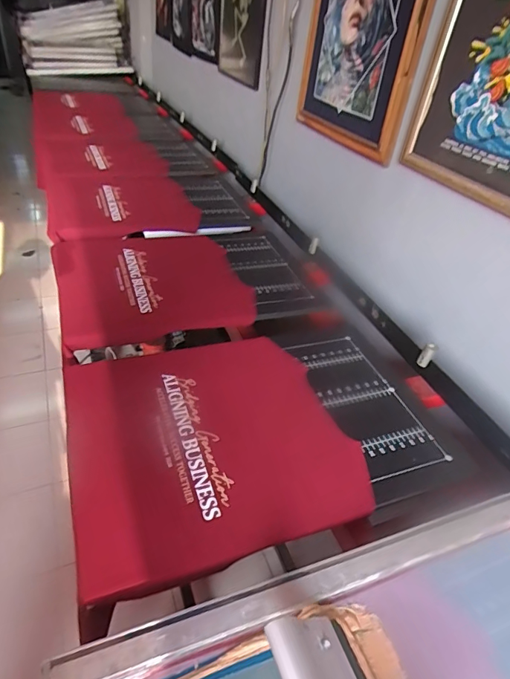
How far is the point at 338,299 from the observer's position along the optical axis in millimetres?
1180

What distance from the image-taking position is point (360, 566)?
0.521 meters

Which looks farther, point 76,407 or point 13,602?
point 13,602

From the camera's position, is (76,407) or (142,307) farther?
(142,307)

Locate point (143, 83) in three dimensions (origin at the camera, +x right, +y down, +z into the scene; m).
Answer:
(-0.643, -1.472, 2.489)

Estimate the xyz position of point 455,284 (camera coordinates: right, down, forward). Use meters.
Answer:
(0.419, -0.116, 0.905)

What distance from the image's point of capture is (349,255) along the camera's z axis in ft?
3.803

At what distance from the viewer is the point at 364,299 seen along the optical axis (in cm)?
101.1

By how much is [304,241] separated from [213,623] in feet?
3.054

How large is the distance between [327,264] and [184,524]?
833 mm

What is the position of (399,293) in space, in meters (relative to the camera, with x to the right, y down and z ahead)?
(0.346, -0.111, 1.037)

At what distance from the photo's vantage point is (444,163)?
832 mm

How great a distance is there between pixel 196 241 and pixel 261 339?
43.6 cm

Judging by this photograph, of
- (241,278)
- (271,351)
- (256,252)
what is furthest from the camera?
(256,252)

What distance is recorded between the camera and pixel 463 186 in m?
0.805

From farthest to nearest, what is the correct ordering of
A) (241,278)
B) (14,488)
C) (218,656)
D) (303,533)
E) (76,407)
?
(14,488) > (241,278) > (76,407) > (303,533) > (218,656)

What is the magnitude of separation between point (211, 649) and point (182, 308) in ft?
2.064

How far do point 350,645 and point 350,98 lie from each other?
107.9 centimetres

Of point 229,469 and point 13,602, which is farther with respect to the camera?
point 13,602

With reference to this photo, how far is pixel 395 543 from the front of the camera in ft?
1.806

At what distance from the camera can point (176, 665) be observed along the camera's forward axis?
442mm

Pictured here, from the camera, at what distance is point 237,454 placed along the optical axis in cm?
65.7

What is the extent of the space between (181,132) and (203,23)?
47.5 centimetres
